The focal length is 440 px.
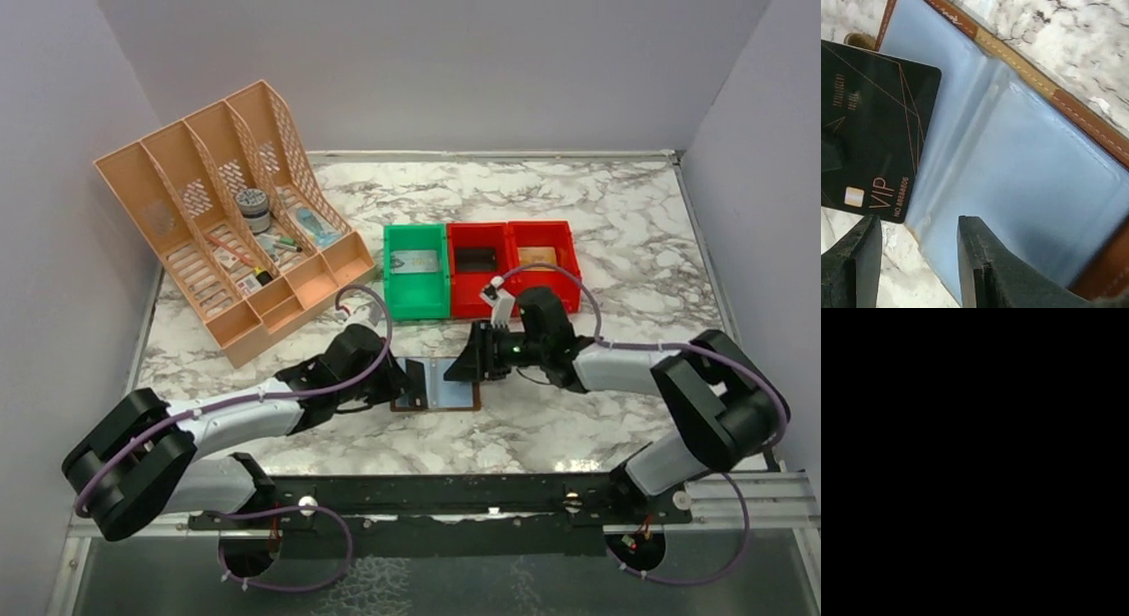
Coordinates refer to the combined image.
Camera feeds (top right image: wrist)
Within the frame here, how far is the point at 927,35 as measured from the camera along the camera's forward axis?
18.3 centimetres

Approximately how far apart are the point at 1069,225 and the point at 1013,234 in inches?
0.98

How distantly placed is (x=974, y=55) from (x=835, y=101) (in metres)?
0.059

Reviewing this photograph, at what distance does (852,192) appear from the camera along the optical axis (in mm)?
200

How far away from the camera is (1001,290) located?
0.269 feet

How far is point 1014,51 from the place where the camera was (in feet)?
0.543

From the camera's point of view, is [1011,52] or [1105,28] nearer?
[1105,28]

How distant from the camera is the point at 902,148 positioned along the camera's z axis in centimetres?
19.0

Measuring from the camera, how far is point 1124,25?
136mm

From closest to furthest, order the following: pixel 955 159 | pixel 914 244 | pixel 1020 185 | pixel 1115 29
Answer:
1. pixel 1115 29
2. pixel 1020 185
3. pixel 955 159
4. pixel 914 244

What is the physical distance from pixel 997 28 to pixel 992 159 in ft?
0.165

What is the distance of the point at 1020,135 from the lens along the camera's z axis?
15.9cm

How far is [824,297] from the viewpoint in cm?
7.7

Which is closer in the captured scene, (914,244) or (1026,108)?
(1026,108)

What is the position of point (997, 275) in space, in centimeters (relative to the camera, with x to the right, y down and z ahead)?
(0.4, 2.5, 9.1)

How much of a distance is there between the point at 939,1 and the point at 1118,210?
11.0 cm

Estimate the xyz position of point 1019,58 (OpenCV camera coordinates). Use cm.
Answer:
(1.6, -3.5, 16.2)
